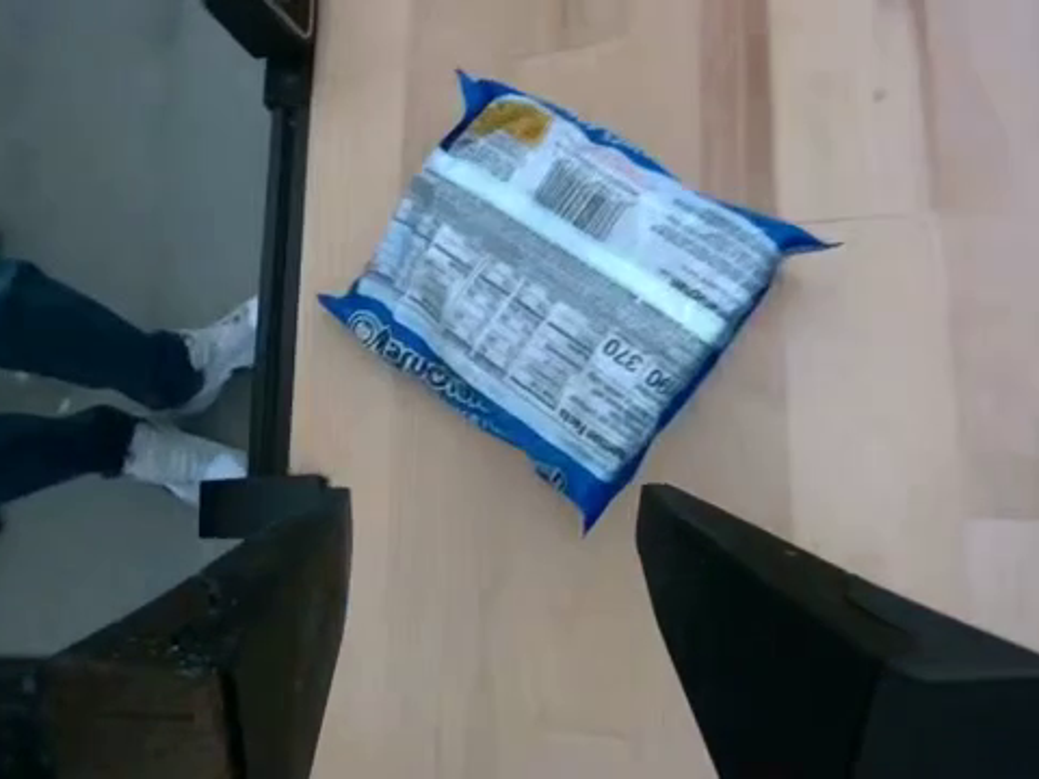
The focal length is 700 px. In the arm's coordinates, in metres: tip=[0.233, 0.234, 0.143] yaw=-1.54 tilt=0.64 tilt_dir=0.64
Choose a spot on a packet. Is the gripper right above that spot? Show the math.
Packet: pixel (559, 291)
Going straight down, the gripper lands at: (610, 507)
Error right in the image ≈ -0.014 m
Error up in the image ≈ 0.071 m
Image right, in the arm's axes = (cos(yaw), sin(yaw)) = (cos(-1.54), sin(-1.54)) = (0.031, -1.000)
Image up, in the arm's axes = (-sin(yaw), cos(yaw)) = (1.000, 0.031)
Move = error right · image right + error up · image up = -0.014 · (0.031, -1.000) + 0.071 · (1.000, 0.031) = (0.071, 0.016) m
Goal = tip + move = (0.233, 0.234) + (0.071, 0.016) = (0.304, 0.250) m
Length of the move = √(0.071² + 0.016²) = 0.073 m
Lined up (within 0.02 m)? 0.073 ≥ 0.02, so no
